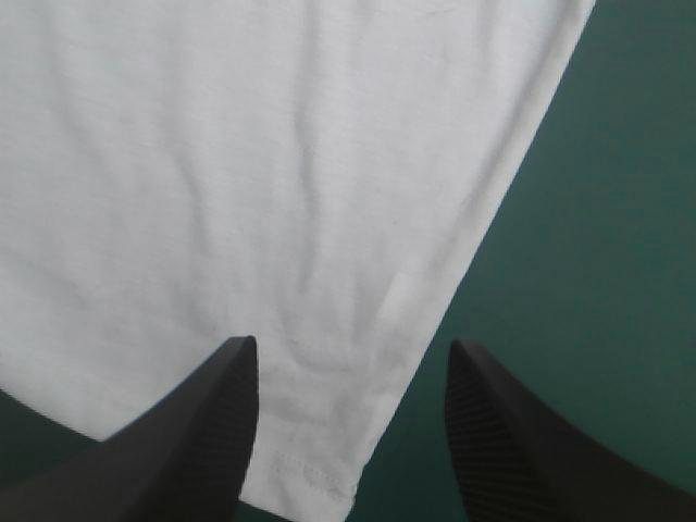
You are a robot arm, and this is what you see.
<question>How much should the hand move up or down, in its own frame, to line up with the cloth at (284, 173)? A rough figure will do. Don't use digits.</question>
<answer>up two centimetres</answer>
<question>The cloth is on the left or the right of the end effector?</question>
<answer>left</answer>
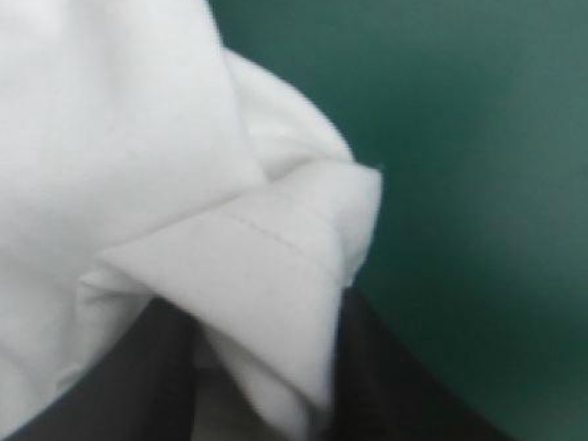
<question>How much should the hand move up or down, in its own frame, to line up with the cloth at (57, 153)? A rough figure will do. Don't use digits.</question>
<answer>up three centimetres</answer>
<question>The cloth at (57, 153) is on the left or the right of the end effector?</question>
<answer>left</answer>
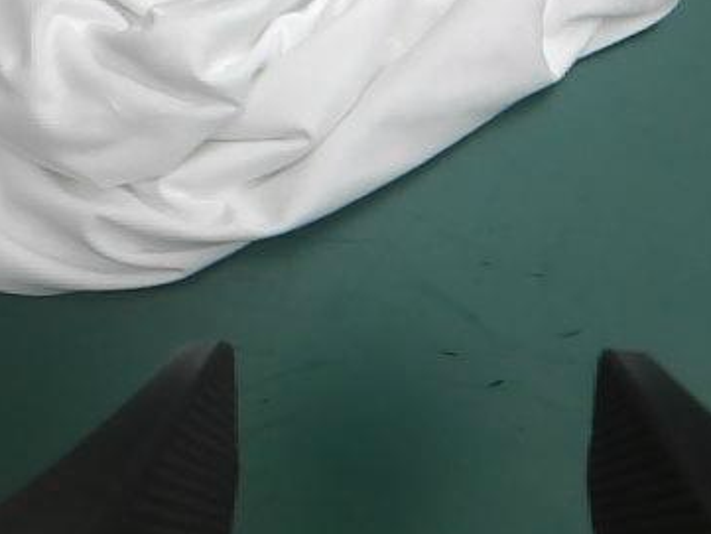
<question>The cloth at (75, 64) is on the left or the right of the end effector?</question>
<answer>left</answer>
